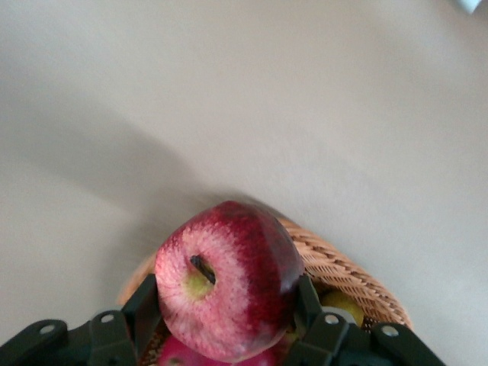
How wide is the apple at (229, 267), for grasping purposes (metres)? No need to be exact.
About 0.07 metres across.
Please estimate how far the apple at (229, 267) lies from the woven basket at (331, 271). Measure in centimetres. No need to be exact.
roughly 22 centimetres
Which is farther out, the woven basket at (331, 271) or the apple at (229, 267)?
It's the woven basket.
